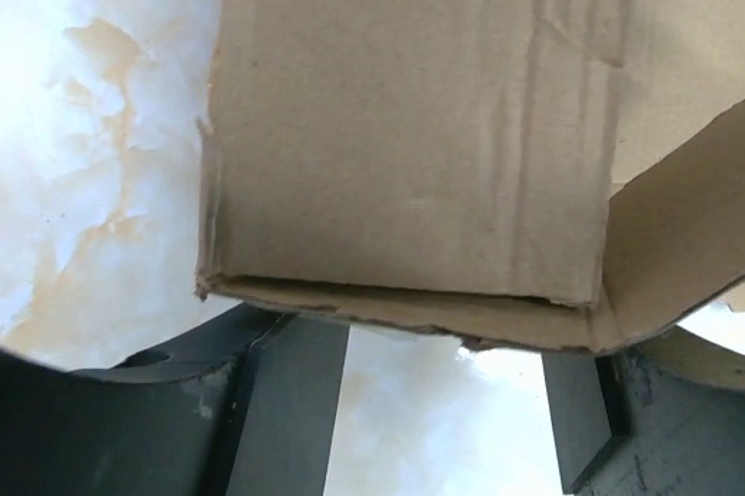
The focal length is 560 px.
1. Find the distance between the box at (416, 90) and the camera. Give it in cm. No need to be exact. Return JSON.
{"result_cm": 8}
